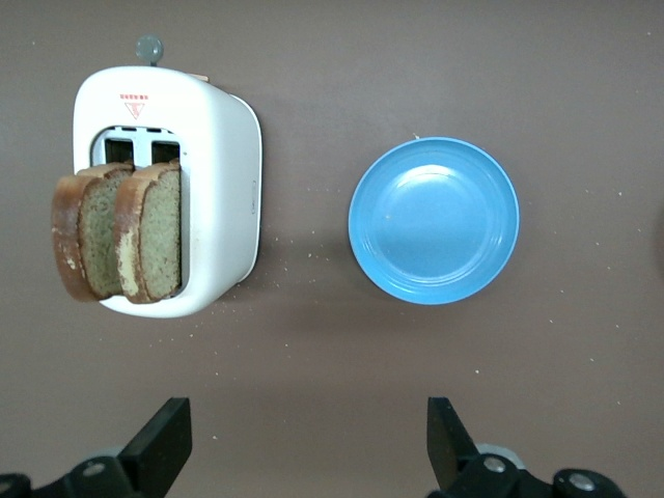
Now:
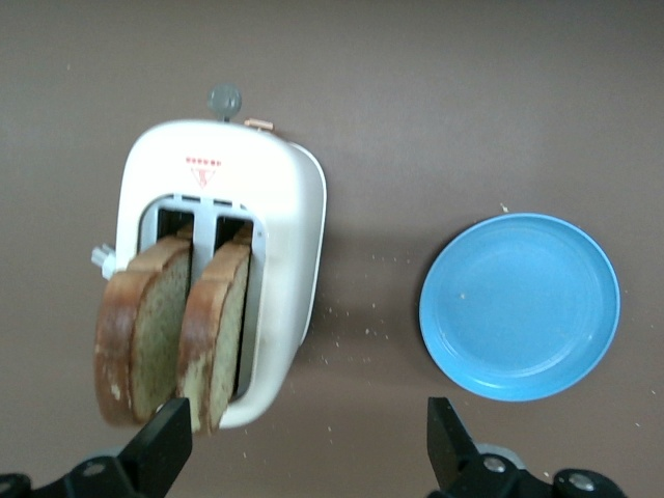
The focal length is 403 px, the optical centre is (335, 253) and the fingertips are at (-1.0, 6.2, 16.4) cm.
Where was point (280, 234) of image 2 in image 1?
[201, 151]
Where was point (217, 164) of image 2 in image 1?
[145, 98]
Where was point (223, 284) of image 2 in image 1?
[146, 180]
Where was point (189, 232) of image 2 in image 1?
[132, 159]
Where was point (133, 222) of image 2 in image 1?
[85, 151]
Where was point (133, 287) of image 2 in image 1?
[77, 185]
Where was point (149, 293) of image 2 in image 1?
[93, 192]
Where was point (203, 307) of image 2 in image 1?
[129, 193]
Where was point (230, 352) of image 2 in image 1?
[167, 246]
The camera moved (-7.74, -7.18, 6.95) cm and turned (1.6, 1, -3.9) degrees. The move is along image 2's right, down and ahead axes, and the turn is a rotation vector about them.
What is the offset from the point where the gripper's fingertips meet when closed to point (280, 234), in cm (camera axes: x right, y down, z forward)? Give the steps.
Match in image 1: (201, 151)
Lens distortion: small
Corrected for the turn = (201, 151) rotated by (-1.6, -1, 3.9) degrees = (201, 153)
Parallax in y = 153 - 234 = -81 px
Pixels from centre = 153 - 253 = -100 px
Depth = (focal length * move down - pixels from centre * move ahead) / parallax = (403 * (-7.18) - (-100) * 6.95) / (-81) = (-2893.54 - (-695)) / (-81) = -2198.54 / (-81) = 27.1 cm
Right of the camera = (x - centre x) * depth / focal length = (280 - 335) * 27.1 / 403 = -3.7 cm
Down from the camera = (y - centre y) * depth / focal length = (234 - 253) * 27.1 / 403 = -1.3 cm
From the fingertips = (right, down, depth) - fingertips = (-3.7, -1.3, 27.1) - (-1.0, 6.2, 16.4) = (-2.7, -7.5, 10.7) cm
Between the fingers? no
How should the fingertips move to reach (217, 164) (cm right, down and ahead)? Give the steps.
Match in image 1: (145, 98)
Lens distortion: small
Corrected for the turn = (145, 98) rotated by (-1.6, -1, 3.9) degrees = (149, 97)
Parallax in x = 149 - 217 = -68 px
Pixels from centre = 149 - 335 = -186 px
Depth = (focal length * move right - pixels from centre * move ahead) / parallax = (403 * (-7.74) - (-186) * 6.95) / (-68) = (-3119.22 - (-1292.7)) / (-68) = -1826.52 / (-68) = 26.9 cm
Right of the camera = (x - centre x) * depth / focal length = (217 - 335) * 26.9 / 403 = -7.9 cm
Down from the camera = (y - centre y) * depth / focal length = (164 - 253) * 26.9 / 403 = -5.9 cm
From the fingertips = (right, down, depth) - fingertips = (-7.9, -5.9, 26.9) - (-1.0, 6.2, 16.4) = (-6.9, -12.1, 10.5) cm
Between the fingers? no
